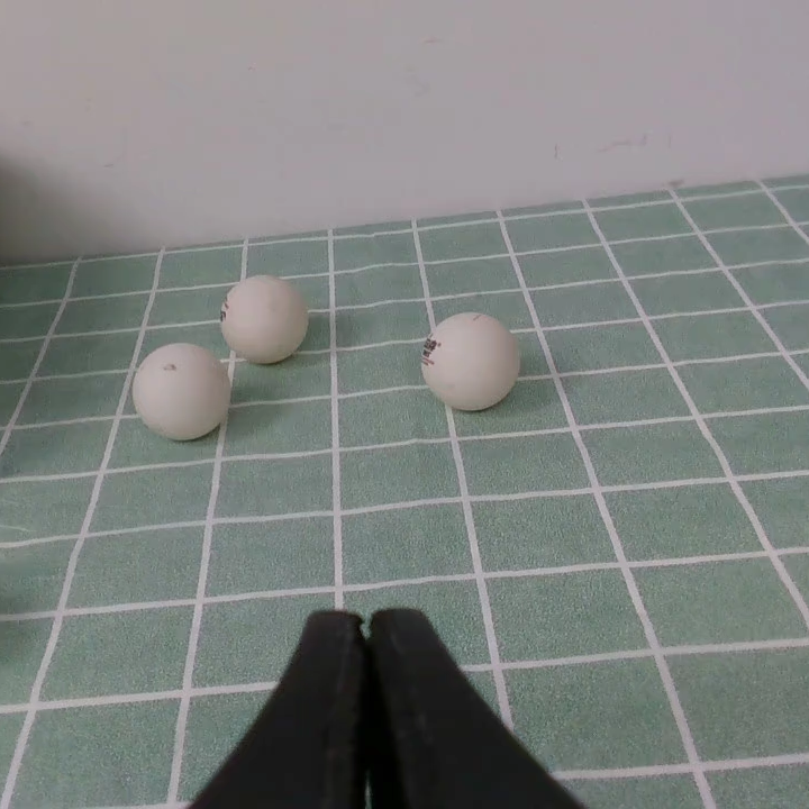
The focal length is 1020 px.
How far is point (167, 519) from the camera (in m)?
0.39
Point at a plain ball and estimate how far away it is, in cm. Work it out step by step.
Location: (183, 383)
Edges: (132, 391), (230, 391)
Apparent size = 230 - 132 = 98 px
True size: about 4.0 cm
Distance from the camera = focal length * true size / apparent size = 1020 * 4.0 / 98 = 41.6 cm
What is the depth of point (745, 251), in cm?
50.7
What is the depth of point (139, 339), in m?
0.50
